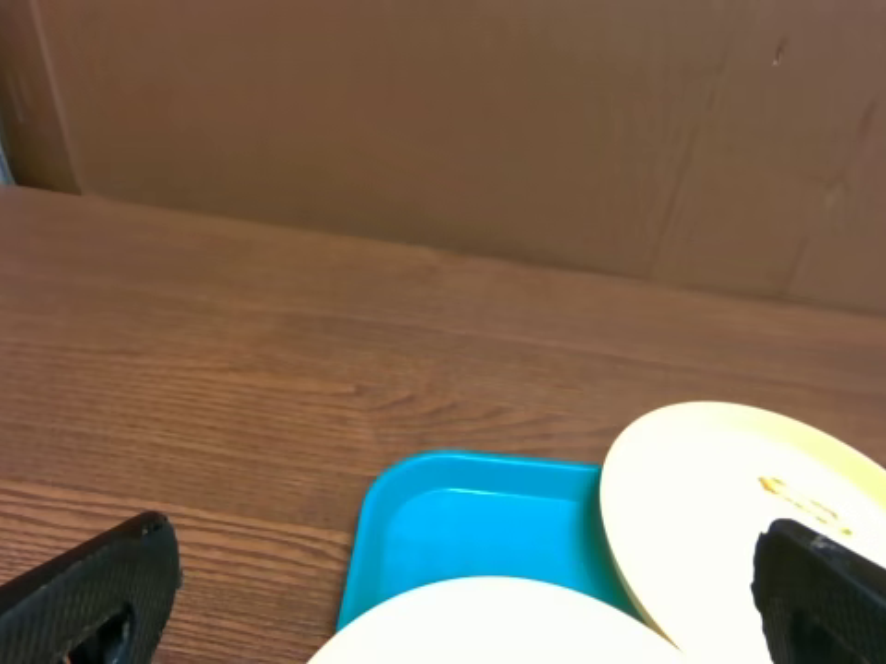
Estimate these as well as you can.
Is the gap between the fingertips and the tray at <449, 537> smaller than 100 mm? Write 1 for yes and 0 for no. Answer: 0
